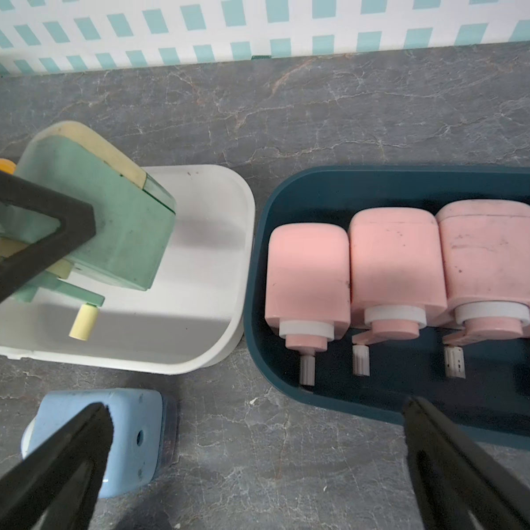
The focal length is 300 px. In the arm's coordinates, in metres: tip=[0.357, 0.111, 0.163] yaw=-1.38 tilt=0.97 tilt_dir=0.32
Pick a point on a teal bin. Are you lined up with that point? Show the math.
Teal bin: pixel (494, 402)
Where the gripper would land if lowered straight down: (291, 427)
Offset right in the image ≈ 0.143 m
Offset up in the image ≈ 0.015 m
Image right, in the arm's axes = (cos(yaw), sin(yaw)) = (cos(-1.38), sin(-1.38)) = (0.190, -0.982)
Image up, in the arm's axes = (-sin(yaw), cos(yaw)) = (0.982, 0.190)
Move = offset right × image right + offset up × image up = 0.143 × (0.190, -0.982) + 0.015 × (0.982, 0.190) = (0.042, -0.138) m
New position = tip + move = (0.357, 0.111) + (0.042, -0.138) = (0.399, -0.027) m
Length of the move = √(0.042² + (-0.138)²) = 0.144 m
Lined up (within 0.02 m)? 0.144 ≥ 0.02, so no
